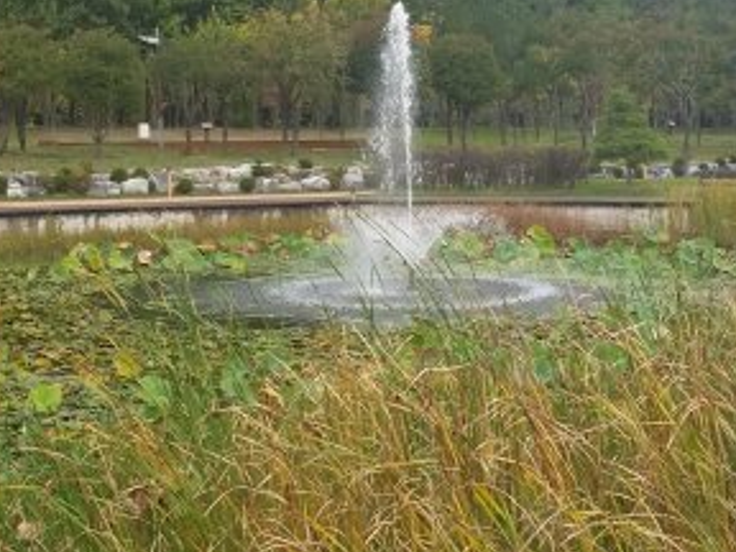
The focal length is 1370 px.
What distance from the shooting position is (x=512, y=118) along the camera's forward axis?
2182 inches

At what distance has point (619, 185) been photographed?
27.0m

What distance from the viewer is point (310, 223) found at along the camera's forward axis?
1653cm

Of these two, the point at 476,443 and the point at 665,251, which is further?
the point at 665,251

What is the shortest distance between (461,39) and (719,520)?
1400 inches

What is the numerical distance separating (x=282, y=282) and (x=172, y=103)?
37416mm

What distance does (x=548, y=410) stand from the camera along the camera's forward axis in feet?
10.4

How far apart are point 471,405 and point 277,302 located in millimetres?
6230

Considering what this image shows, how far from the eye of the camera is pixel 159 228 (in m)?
15.8

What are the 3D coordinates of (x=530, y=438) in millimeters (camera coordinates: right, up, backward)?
(364, -363, -3088)

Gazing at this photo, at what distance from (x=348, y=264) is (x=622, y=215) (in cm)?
697

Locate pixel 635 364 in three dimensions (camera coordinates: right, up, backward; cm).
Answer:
(72, -24, -371)

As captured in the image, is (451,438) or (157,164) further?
(157,164)

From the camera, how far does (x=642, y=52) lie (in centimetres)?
4200

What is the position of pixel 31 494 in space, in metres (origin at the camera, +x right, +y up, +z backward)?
(-0.82, -0.53, -3.37)

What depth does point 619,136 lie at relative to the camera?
29.7 meters

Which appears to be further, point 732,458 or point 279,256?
point 279,256

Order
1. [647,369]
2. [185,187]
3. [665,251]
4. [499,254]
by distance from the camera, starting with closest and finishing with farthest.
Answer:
[647,369] → [499,254] → [665,251] → [185,187]

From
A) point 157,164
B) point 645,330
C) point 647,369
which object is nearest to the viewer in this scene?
point 647,369

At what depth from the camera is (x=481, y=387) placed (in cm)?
373

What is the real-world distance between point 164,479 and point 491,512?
0.75 m

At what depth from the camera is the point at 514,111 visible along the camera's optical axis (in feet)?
181

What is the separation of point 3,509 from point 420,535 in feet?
3.61
